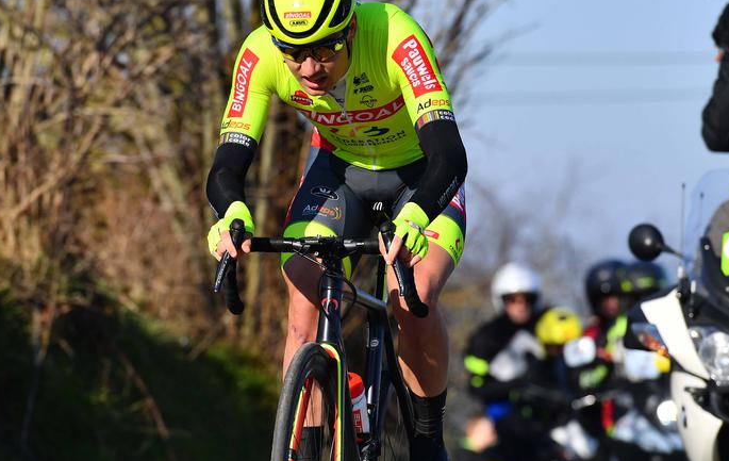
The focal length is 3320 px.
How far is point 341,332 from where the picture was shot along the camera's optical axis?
11246mm

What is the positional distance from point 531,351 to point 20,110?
1036cm

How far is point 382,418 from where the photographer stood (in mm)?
11853

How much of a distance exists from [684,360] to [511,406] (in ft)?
44.9

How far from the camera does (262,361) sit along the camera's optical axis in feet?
80.2

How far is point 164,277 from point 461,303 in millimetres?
29409

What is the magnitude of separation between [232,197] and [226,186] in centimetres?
9

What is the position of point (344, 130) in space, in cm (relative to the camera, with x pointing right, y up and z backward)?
(-8, 37, -1241)

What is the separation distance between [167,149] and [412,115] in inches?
468

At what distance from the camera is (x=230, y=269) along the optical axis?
34.8ft

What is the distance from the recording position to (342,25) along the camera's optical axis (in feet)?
36.3

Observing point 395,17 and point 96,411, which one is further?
point 96,411

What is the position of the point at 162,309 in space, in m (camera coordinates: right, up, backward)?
(-1.39, -0.54, -22.81)

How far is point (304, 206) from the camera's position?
12.5 meters

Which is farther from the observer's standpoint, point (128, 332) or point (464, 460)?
point (464, 460)

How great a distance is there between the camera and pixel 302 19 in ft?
35.7

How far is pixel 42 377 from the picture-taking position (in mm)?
16683

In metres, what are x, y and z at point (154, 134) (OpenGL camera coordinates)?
(-1.49, 0.68, -23.61)

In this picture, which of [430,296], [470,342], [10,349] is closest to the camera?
[430,296]

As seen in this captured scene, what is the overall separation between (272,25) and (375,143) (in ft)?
5.35

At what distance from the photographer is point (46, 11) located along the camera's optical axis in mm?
18879

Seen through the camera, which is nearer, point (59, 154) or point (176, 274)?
point (59, 154)

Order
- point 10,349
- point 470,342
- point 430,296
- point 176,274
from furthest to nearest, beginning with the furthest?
point 470,342, point 176,274, point 10,349, point 430,296
